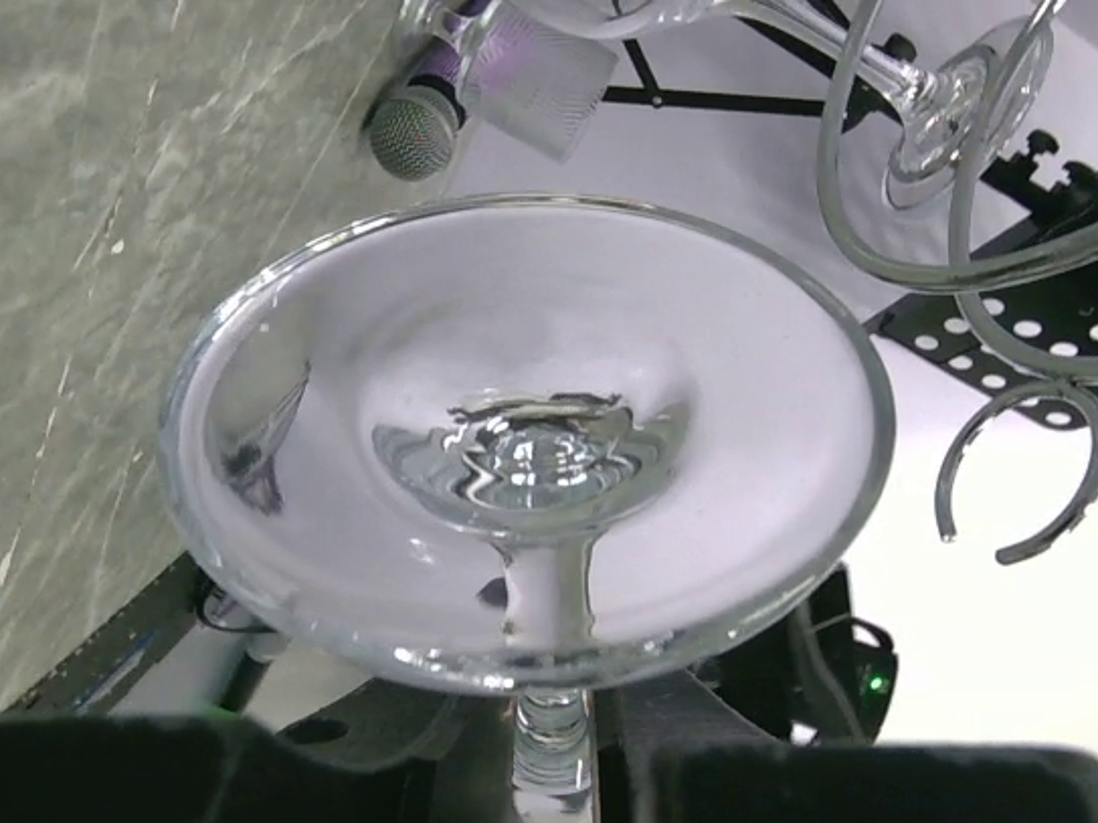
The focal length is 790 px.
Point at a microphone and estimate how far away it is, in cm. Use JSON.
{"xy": [415, 126], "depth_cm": 45.5}
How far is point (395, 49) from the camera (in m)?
0.450
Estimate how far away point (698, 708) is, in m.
0.082
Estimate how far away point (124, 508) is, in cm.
40.9
